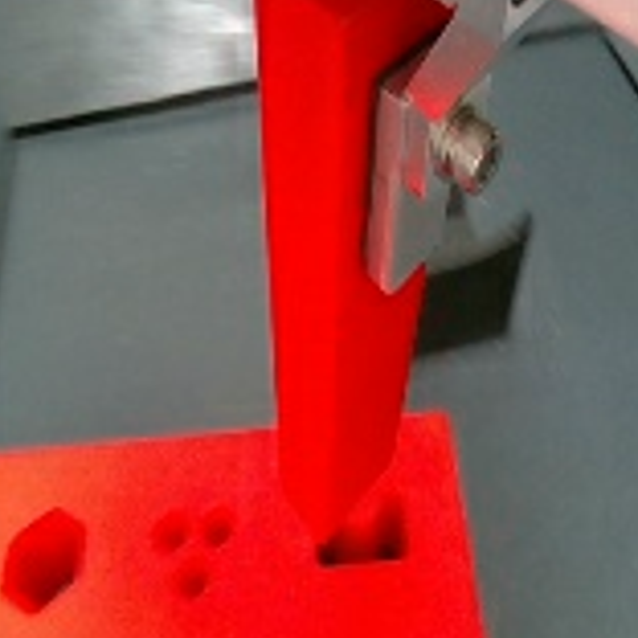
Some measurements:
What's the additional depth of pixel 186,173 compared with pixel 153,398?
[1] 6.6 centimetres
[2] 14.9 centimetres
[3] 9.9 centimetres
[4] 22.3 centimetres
[3] 9.9 centimetres
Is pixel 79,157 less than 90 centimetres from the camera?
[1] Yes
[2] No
[1] Yes
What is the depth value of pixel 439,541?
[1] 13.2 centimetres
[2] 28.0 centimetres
[2] 28.0 centimetres
